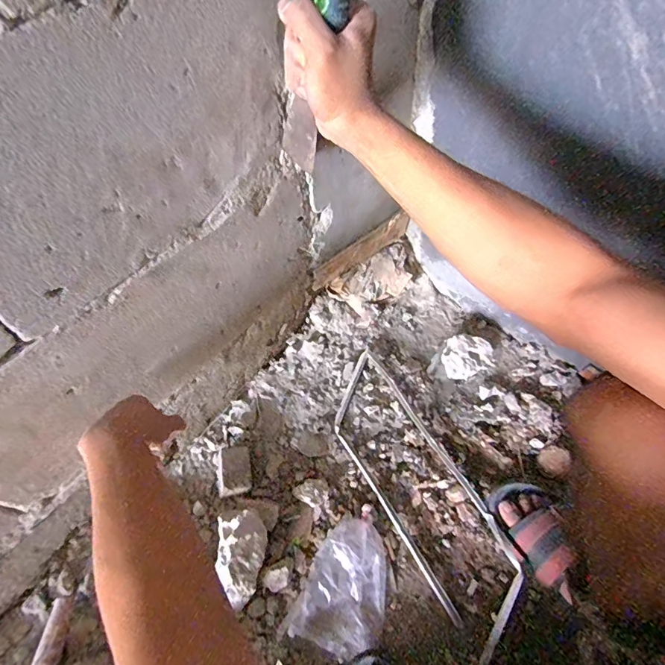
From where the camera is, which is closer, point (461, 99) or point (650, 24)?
point (650, 24)

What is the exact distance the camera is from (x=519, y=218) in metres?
0.328

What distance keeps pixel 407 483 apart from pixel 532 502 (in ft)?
0.587

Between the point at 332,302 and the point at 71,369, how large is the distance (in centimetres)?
45.0

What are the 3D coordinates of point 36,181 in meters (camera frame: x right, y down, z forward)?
(-0.204, -0.104, 0.290)

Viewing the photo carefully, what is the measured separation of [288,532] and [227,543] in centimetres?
9.4

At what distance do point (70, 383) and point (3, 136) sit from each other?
228 millimetres

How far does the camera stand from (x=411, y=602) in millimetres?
567

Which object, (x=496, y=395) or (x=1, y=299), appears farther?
(x=496, y=395)

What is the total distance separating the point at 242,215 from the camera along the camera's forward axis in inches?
18.50

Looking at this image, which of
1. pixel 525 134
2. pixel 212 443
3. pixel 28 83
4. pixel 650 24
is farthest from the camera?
pixel 212 443

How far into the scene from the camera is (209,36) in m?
0.334

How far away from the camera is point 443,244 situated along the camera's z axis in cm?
36.0

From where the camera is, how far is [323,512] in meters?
0.619

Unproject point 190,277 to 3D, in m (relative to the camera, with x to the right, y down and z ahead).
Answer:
(-0.156, -0.060, 0.461)

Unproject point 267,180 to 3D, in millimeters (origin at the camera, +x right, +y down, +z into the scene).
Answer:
(-74, -171, 474)

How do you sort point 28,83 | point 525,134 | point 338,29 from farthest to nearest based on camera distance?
1. point 525,134
2. point 338,29
3. point 28,83

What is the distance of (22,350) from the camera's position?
35.3 cm

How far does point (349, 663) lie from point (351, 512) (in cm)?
17.5

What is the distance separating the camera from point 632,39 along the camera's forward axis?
15.42 inches

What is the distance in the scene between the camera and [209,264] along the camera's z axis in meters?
0.471

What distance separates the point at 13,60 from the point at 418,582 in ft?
2.228

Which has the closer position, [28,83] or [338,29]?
[28,83]
